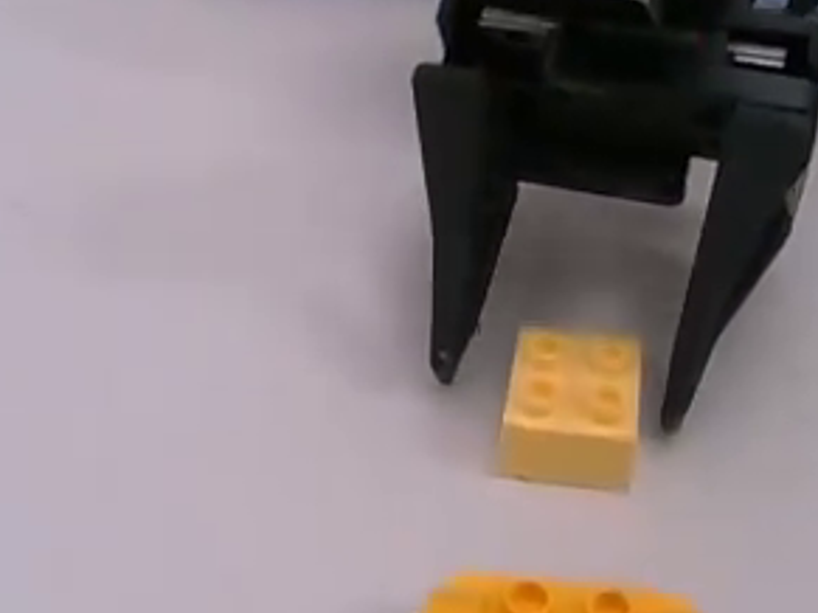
How much jaw opening does the light yellow block at (574, 383) require? No need to be exact. Use a full sentence.
The physical width of the light yellow block at (574, 383) comes out to 3 cm.
camera to the light yellow block at (574, 383) distance pls
No need to be exact. Use a full sentence.
The light yellow block at (574, 383) is at a depth of 27 cm.
